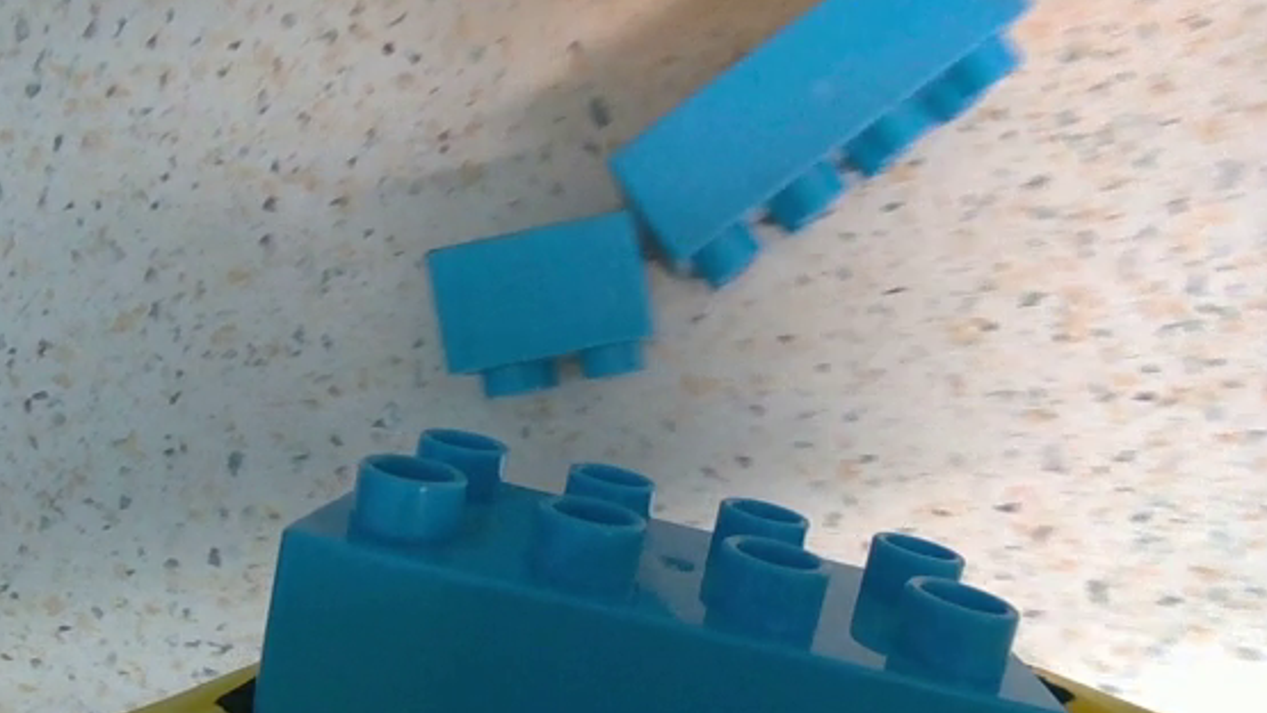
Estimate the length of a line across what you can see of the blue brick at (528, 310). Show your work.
Real size ≈ 3.2 cm
Endpoints: (441, 327), (648, 287)
Size in the image = √((648 - 441)² + (327 - 287)²) = 211 px
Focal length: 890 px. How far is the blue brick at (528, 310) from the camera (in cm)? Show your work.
Depth = focal length · real size / size in the image = 890 · 3.2 / 211 = 13.5 cm
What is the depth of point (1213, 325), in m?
0.156
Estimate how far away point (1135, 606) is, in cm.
15.8
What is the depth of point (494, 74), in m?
0.164
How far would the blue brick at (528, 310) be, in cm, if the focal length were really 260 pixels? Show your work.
Depth = focal length · real size / size in the image = 260 · 3.2 / 211 = 3.9 cm
